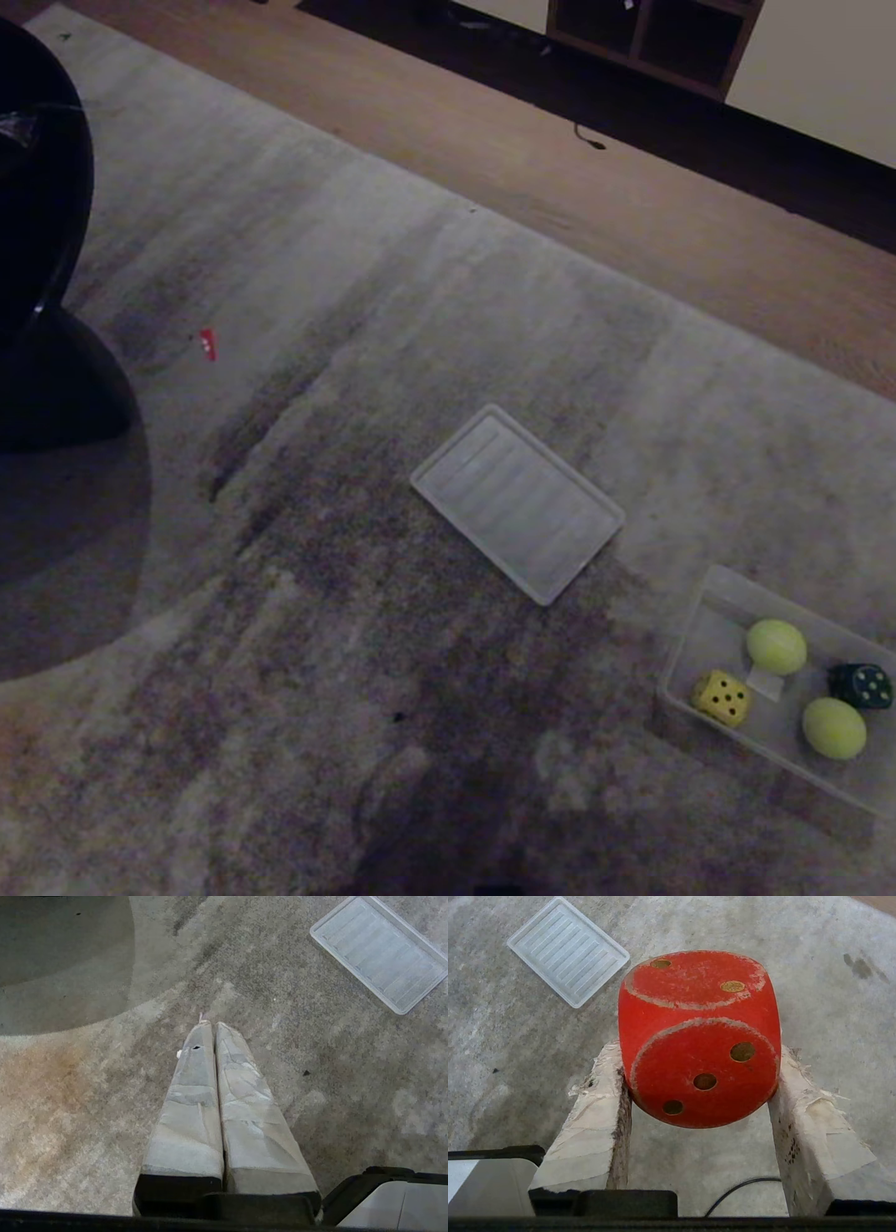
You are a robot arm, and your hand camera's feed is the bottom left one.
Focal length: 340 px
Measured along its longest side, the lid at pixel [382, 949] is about 27.2 cm.
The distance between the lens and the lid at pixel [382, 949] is 72.9 cm.
